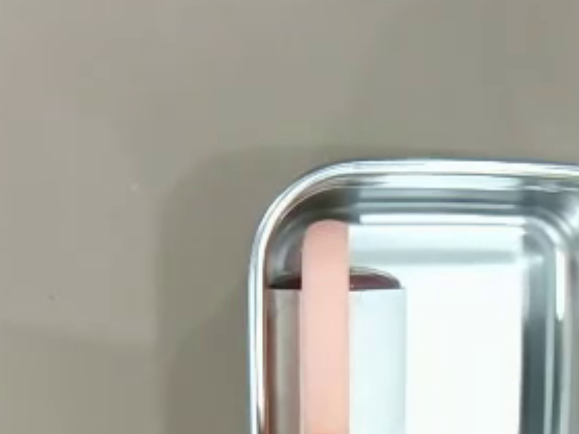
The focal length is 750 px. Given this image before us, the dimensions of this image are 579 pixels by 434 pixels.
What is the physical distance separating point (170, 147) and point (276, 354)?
8.4 cm

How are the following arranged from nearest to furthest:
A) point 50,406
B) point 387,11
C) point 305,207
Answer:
point 305,207 → point 50,406 → point 387,11

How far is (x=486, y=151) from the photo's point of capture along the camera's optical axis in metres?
0.26

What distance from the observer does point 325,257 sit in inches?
7.46

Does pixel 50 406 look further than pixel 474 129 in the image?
No

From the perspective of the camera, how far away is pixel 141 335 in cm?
24.2

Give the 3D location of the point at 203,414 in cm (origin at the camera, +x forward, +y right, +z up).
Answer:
(24.3, -2.9, -6.5)

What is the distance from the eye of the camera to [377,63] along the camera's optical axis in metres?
0.26

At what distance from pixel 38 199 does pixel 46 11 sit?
6.5cm

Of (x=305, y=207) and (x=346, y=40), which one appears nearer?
(x=305, y=207)

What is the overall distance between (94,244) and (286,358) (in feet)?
0.26

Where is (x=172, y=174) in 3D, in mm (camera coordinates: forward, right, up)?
(246, -38, 14)

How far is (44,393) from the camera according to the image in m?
0.24

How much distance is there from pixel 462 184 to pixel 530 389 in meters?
0.09

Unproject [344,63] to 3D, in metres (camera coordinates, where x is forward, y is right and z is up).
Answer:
(0.255, 0.018, 0.053)

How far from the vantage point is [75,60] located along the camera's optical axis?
0.24 meters

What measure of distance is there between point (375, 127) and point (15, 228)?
0.12m

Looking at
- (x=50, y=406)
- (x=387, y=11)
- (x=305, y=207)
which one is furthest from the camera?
(x=387, y=11)

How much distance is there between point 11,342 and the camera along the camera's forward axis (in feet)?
0.78

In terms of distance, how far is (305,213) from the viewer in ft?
0.70

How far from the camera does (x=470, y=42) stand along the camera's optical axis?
0.26 meters

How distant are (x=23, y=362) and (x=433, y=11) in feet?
0.61
